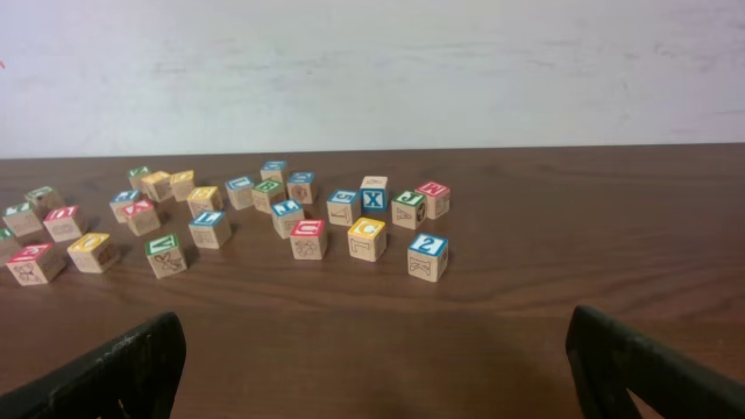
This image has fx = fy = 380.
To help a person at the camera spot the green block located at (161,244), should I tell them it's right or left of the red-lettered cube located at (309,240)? Left.
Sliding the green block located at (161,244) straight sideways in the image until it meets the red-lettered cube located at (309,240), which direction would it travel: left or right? Right.
